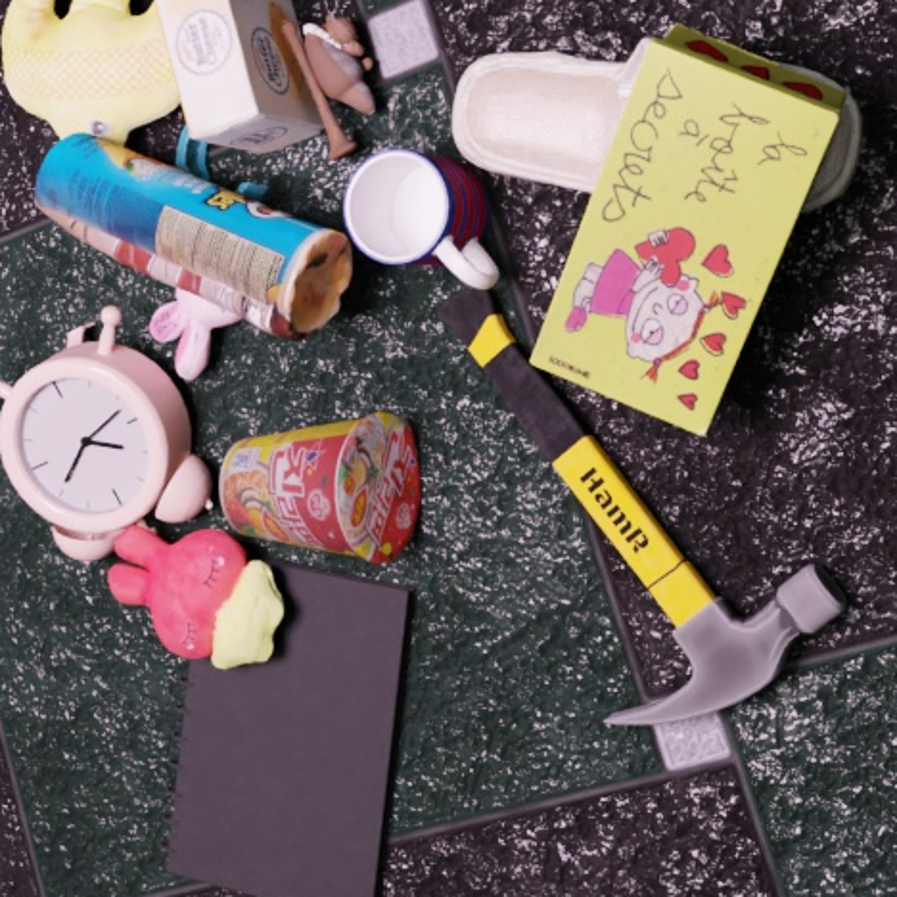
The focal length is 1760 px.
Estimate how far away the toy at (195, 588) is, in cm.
122.0
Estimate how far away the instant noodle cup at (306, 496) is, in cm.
119.0
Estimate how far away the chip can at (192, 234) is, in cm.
119.4
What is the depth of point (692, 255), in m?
1.02
